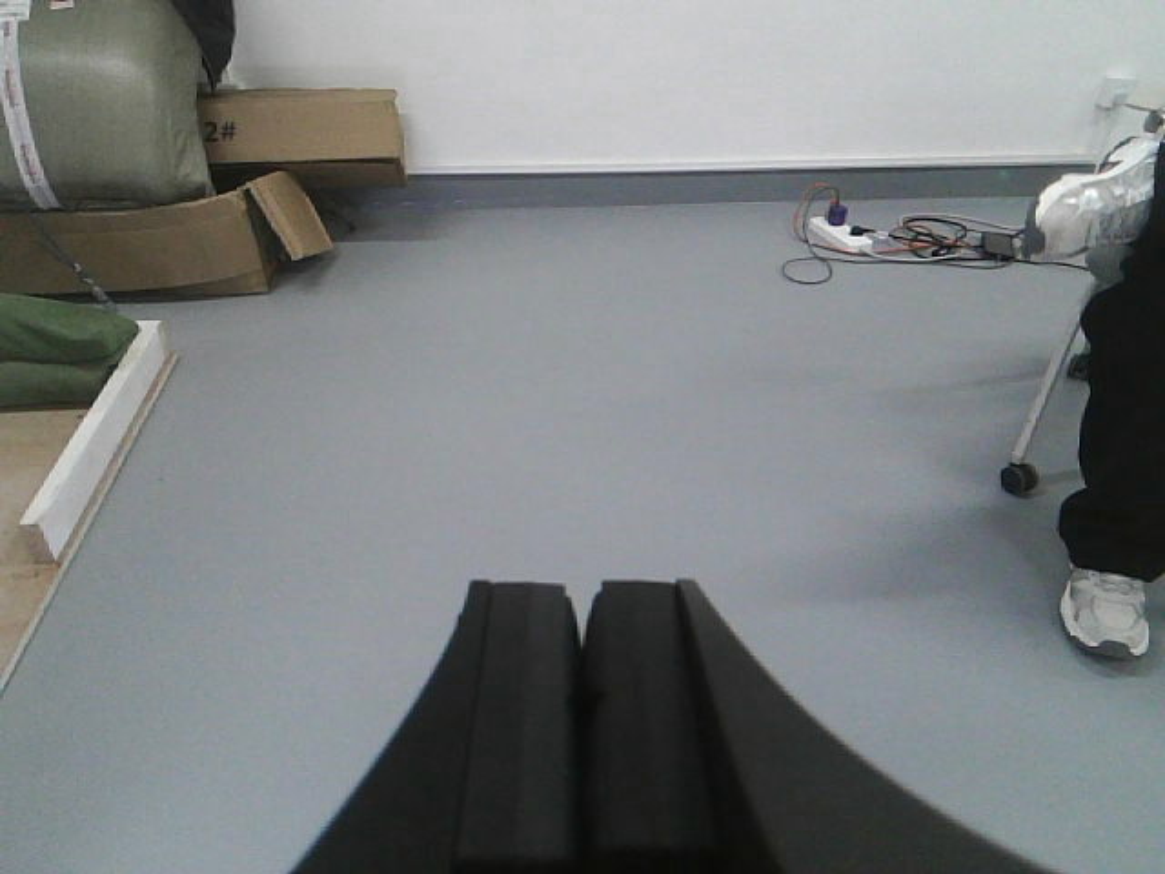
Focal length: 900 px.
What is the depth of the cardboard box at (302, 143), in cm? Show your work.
True size: about 24.8 cm
Endpoints: (302, 90), (302, 182)
Size in pixels = 182 - 90 = 92 px
Distance from the camera = focal length * true size / size in pixels = 900 * 24.8 / 92 = 242.6 cm
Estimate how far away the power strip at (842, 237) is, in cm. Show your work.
True size: about 19.5 cm
Endpoints: (807, 227), (871, 247)
Size in pixels = sqrt((871 - 807)^2 + (247 - 227)^2) = 67 px
Distance from the camera = focal length * true size / size in pixels = 900 * 19.5 / 67 = 261.9 cm
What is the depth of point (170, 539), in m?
1.485
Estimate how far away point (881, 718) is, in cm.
121.5
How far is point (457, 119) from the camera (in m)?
2.618
